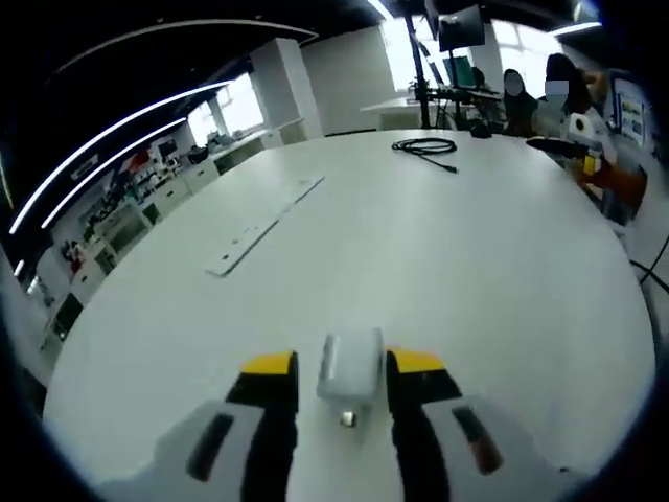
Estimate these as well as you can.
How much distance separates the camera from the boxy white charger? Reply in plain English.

Looks like 11.3 centimetres.

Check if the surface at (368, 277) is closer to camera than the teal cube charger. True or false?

I can't answer that: there isn't a teal cube charger in the photo.

